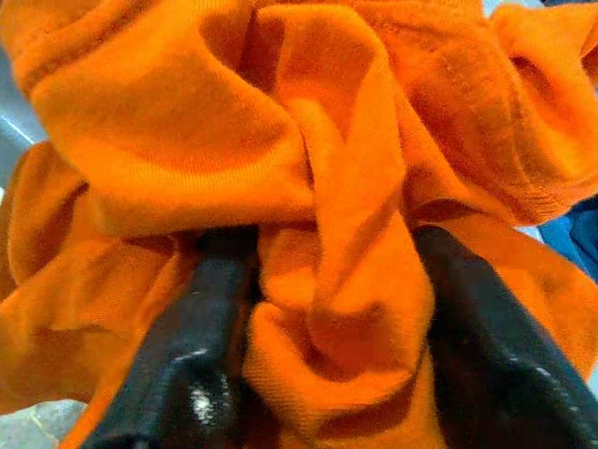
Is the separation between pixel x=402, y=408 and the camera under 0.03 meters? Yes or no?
No
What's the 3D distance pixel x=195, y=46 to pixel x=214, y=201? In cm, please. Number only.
2.7
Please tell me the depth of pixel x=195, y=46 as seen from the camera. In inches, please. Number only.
2.6
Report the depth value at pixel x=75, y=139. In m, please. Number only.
0.072
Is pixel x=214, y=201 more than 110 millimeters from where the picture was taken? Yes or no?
No
